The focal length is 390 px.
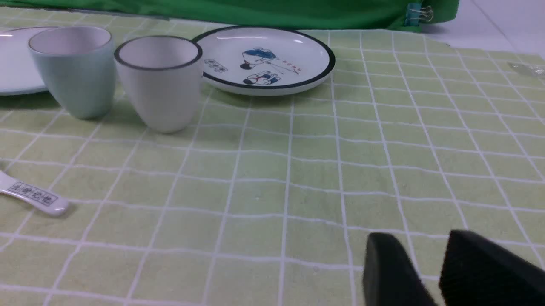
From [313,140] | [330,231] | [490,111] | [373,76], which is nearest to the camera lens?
[330,231]

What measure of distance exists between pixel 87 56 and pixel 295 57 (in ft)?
0.900

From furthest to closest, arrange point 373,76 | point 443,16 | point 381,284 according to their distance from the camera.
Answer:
point 443,16, point 373,76, point 381,284

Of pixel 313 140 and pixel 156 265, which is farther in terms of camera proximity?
pixel 313 140

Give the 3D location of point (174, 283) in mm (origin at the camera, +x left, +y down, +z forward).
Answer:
(72, 85, 265)

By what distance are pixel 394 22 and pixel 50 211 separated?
1.840 ft

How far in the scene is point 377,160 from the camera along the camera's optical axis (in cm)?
38.0

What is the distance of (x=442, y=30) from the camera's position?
2.159 ft

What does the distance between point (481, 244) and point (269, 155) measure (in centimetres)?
28.6

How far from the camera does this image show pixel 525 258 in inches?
11.52

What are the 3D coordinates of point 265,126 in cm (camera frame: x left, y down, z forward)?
(1.6, -3.7, 41.8)

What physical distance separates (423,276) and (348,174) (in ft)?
0.382

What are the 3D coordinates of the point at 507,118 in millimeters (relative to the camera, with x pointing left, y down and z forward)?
(-262, -48, 448)

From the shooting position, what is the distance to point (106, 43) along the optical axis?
14.47 inches

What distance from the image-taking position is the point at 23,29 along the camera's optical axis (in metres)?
0.540

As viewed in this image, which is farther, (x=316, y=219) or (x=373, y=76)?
(x=373, y=76)

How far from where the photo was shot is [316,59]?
517 mm

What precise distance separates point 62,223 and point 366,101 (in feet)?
1.120

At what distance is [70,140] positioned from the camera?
38.5 centimetres

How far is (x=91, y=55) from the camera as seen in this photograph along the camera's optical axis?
0.355 meters

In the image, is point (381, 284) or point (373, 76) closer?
point (381, 284)

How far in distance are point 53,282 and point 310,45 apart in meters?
0.420

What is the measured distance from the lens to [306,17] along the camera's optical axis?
2.073 feet
